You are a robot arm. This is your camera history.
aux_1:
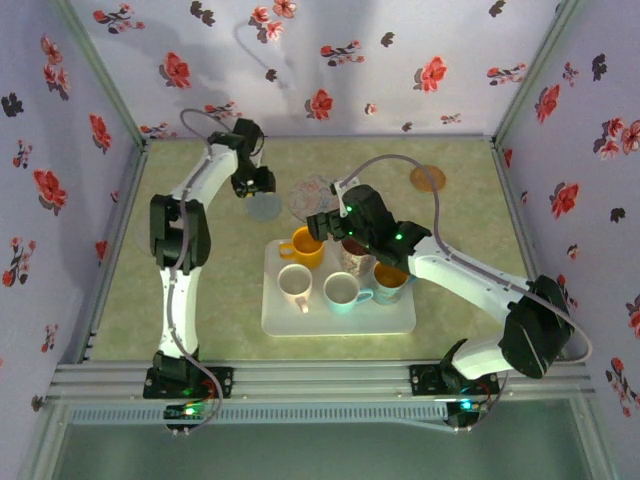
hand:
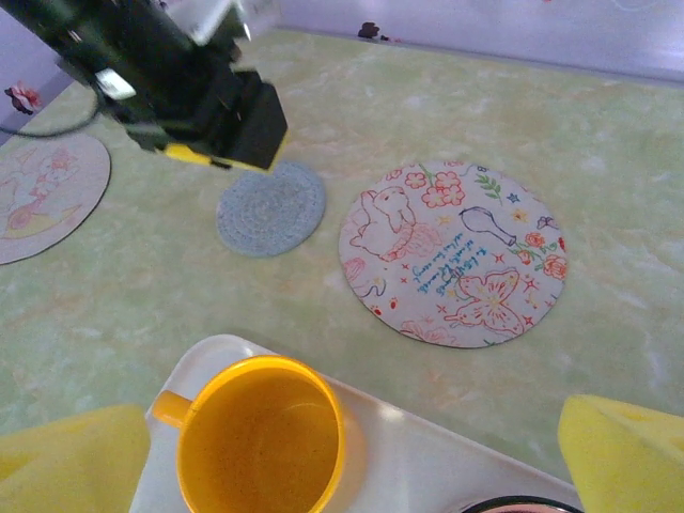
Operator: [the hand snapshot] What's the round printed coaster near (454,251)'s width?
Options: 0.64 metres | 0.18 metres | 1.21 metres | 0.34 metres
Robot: 0.18 metres
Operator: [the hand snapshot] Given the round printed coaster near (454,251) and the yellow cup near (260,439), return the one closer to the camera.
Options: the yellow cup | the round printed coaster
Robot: the yellow cup
